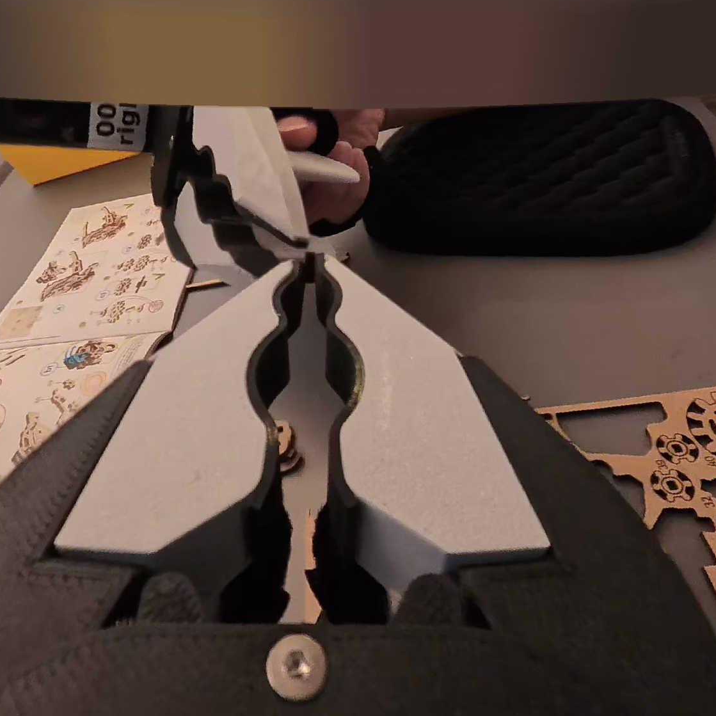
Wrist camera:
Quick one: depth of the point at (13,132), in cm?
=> 20.2 centimeters
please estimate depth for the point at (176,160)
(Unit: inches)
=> 8.5 inches
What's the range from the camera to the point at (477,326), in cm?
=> 25.5 centimeters
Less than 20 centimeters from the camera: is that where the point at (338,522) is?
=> yes
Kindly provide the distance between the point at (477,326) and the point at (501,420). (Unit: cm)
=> 17.4 centimeters
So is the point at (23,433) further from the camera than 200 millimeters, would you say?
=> yes
